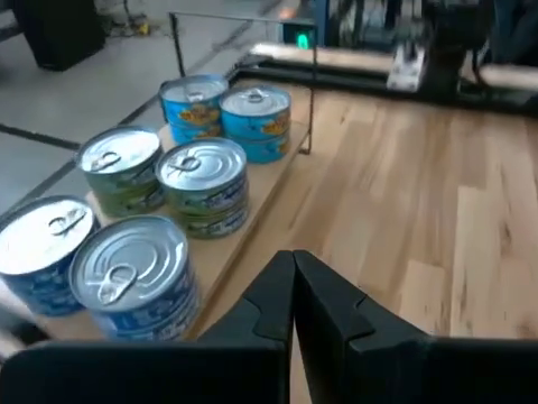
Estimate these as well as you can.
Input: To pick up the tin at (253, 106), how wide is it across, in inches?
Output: Just about 3.0 in.
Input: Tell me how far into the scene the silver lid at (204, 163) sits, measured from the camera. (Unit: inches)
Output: Roughly 13.7 in from the viewpoint.
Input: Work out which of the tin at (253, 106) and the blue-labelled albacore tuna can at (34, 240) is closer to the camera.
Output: Closer: the blue-labelled albacore tuna can
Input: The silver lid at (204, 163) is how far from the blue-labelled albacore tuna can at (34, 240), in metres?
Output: About 0.156 m apart.
